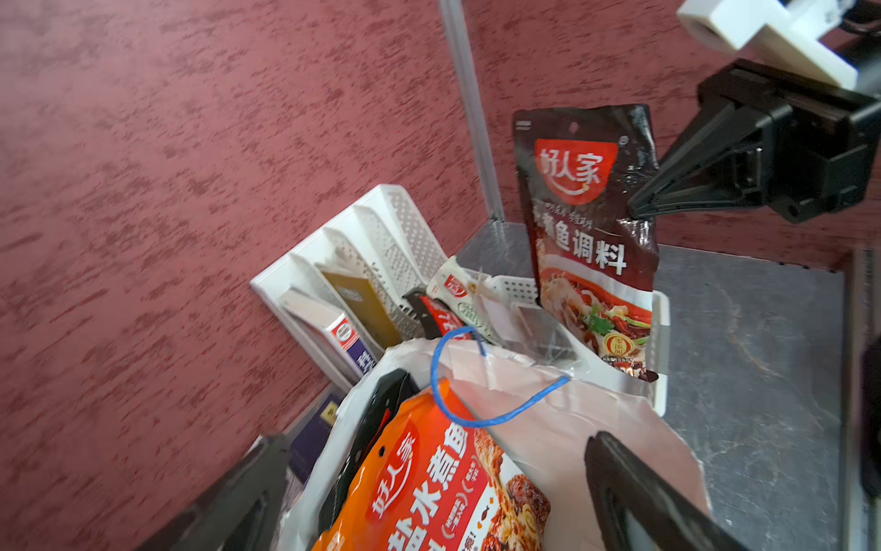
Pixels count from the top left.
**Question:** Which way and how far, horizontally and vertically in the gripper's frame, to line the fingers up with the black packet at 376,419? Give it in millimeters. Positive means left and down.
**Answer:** (58, 163)

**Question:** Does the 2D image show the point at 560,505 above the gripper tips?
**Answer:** no

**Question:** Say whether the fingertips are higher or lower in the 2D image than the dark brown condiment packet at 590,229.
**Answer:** lower

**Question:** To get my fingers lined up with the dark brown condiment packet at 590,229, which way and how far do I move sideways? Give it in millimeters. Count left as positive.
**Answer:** -131

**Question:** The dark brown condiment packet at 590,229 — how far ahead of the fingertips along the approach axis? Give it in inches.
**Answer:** 7.4

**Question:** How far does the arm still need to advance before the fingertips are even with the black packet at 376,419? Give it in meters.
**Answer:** 0.143

